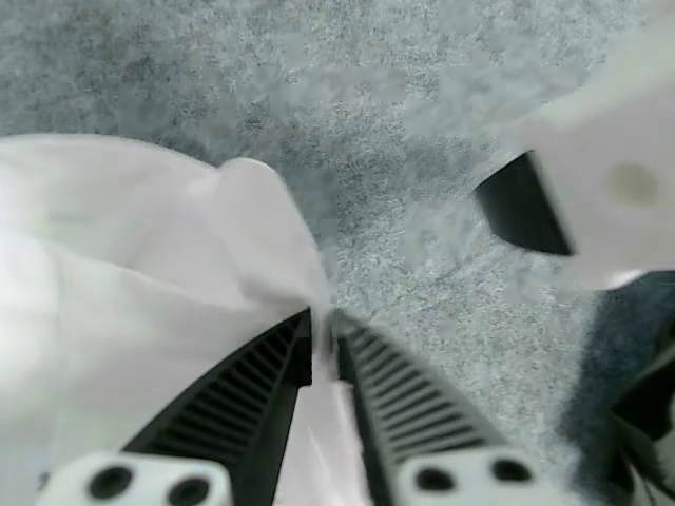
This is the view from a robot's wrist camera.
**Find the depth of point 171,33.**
17.0 cm

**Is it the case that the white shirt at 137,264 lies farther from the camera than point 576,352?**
no

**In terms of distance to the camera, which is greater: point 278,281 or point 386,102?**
point 386,102

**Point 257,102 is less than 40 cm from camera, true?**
yes

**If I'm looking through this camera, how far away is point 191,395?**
9.4 cm

